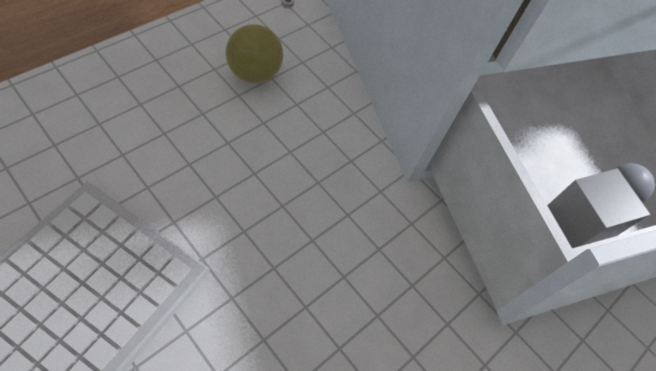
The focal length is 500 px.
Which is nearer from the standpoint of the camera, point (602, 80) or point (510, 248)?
point (510, 248)

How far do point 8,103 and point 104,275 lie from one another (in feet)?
0.680

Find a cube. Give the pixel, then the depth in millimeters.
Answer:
(596, 208), 420 millimeters

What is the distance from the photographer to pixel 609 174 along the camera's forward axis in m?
0.441

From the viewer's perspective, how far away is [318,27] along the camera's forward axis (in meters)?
0.573

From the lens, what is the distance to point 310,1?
23.35 inches

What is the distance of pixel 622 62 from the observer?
568 mm

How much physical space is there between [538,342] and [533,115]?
0.776 ft

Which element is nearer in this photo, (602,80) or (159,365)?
(159,365)

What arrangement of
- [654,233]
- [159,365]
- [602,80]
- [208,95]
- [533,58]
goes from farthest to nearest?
1. [602,80]
2. [208,95]
3. [159,365]
4. [533,58]
5. [654,233]

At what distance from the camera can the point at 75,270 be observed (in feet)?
1.236

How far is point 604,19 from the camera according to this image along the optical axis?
0.329 meters

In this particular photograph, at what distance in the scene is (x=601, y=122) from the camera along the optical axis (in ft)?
1.770

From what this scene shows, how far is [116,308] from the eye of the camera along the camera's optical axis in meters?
0.370

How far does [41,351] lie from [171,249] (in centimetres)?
11.0

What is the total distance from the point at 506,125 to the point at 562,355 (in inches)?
8.90

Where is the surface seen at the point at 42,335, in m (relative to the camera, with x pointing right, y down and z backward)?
(-0.199, 0.104, -0.351)

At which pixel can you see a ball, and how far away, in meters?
(254, 53), 0.472 meters

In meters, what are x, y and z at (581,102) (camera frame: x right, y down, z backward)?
(0.277, -0.091, -0.551)
